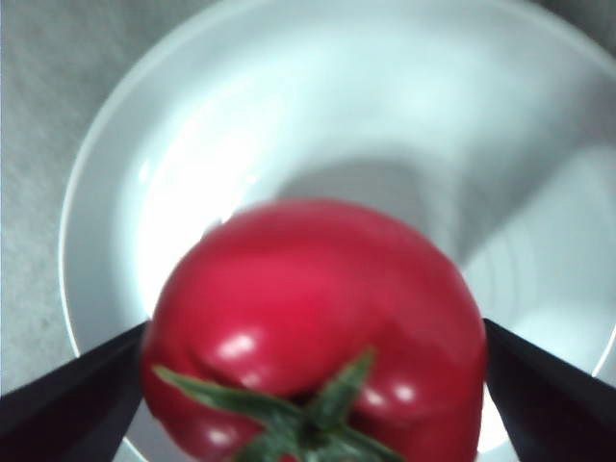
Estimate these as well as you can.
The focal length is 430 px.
Query: Is the plate at pixel column 318, row 95 less than 0.1 metres from the gripper's fingertips?
Result: Yes.
Query: How far away does the tomato at pixel column 308, row 288 sit from the point where this was shot? Answer in a sentence.
Result: Seen from the camera, the tomato at pixel column 308, row 288 lies at a depth of 0.080 metres.
Query: Is it an upward or downward move in the gripper's image to point at the tomato at pixel column 308, row 288? Answer in a sentence.
Result: In the wrist camera frame, the gripper points at the tomato at pixel column 308, row 288 by going up.
